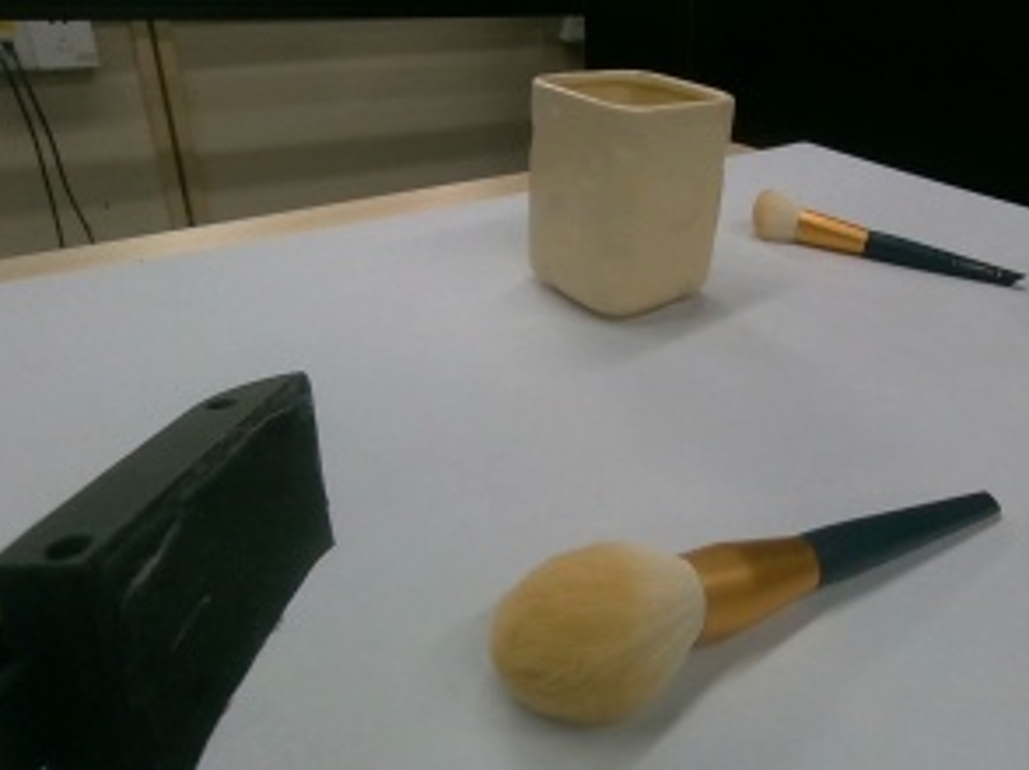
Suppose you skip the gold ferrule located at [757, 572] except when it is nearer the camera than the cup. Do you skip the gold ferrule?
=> no
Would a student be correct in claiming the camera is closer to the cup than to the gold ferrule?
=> no
